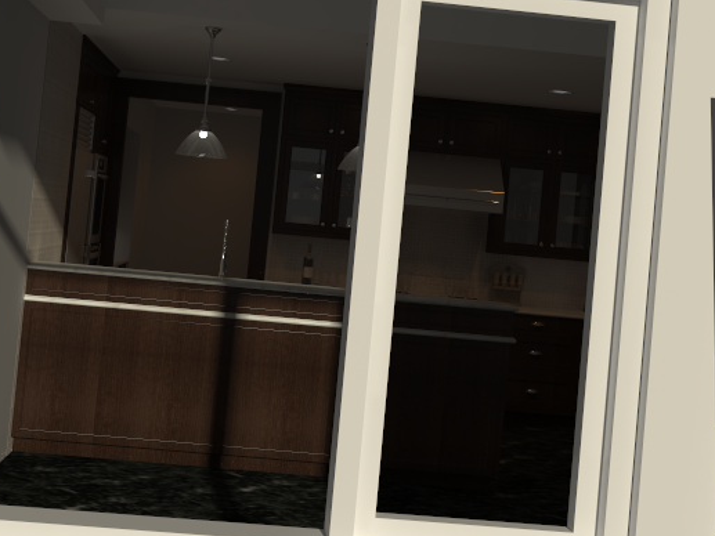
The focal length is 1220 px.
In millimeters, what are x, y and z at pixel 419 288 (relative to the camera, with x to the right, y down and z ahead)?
(528, 164, 10501)

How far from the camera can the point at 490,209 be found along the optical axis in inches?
390

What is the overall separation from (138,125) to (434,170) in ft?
11.2

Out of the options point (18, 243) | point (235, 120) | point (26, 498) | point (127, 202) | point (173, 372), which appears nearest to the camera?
point (26, 498)

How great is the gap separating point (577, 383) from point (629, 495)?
266 inches

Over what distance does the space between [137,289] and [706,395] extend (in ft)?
14.1

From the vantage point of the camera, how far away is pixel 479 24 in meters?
7.04

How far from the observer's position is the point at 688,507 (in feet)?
11.0

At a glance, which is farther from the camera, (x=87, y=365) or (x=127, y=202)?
(x=127, y=202)

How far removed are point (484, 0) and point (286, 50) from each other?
480 centimetres

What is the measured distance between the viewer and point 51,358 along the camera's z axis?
23.0 feet

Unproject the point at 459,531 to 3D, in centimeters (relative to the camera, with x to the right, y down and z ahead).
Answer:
(28, 71, 339)

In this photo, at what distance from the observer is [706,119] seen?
130 inches

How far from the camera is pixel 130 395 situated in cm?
706

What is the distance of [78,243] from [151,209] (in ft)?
16.2

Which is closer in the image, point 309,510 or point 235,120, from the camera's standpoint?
point 309,510

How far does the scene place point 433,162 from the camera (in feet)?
33.1

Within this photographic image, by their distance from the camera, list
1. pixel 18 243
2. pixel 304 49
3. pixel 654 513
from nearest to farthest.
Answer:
pixel 654 513 → pixel 18 243 → pixel 304 49

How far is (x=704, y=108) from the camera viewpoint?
10.8ft

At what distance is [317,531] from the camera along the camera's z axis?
3.41 metres

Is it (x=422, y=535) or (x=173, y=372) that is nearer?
(x=422, y=535)

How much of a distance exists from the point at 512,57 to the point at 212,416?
2813 mm

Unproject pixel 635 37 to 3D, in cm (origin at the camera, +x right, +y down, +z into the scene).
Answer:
(77, -64, 338)
